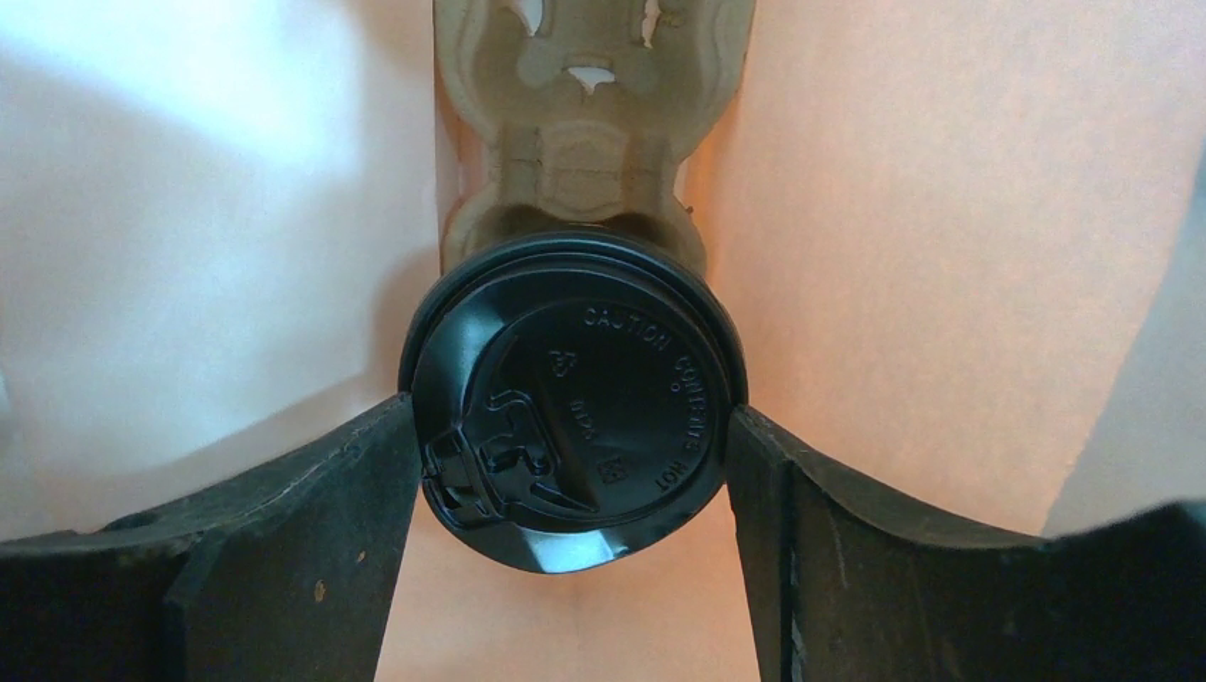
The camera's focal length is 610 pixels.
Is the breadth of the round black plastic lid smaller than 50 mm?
no

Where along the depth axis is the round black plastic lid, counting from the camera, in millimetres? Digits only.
136

